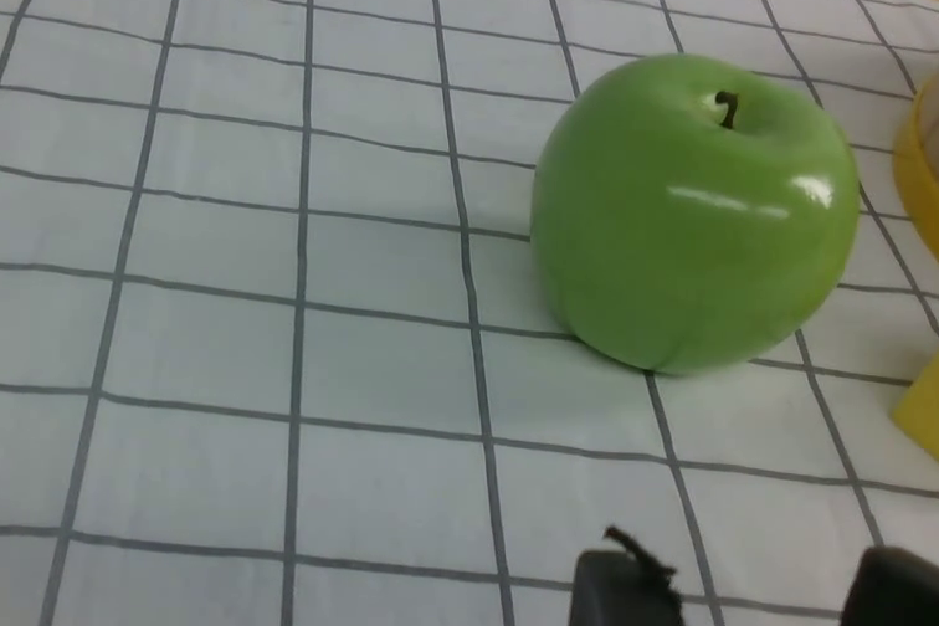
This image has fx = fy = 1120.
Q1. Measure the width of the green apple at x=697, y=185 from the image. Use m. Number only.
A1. 0.078

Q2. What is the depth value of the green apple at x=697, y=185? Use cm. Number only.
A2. 26.0

